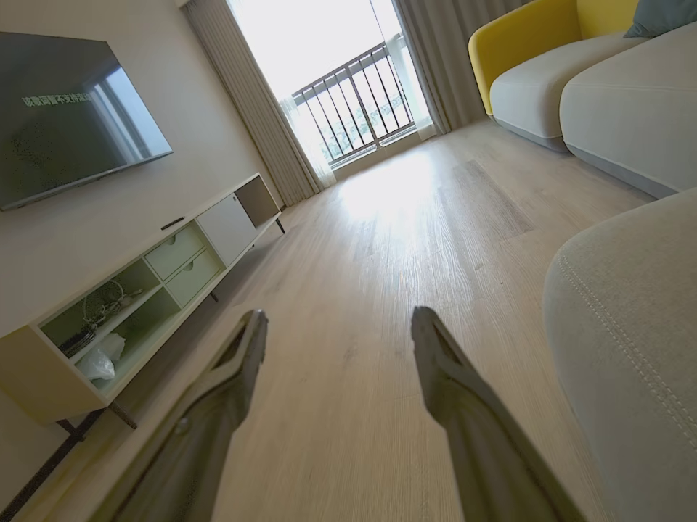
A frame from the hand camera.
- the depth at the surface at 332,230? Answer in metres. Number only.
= 2.16
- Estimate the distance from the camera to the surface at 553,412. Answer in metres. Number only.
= 0.63
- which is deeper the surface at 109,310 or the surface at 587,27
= surface at 587,27
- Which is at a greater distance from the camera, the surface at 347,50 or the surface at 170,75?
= surface at 347,50
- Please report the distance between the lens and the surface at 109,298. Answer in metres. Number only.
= 1.37
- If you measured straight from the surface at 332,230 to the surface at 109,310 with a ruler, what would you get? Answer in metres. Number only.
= 1.22
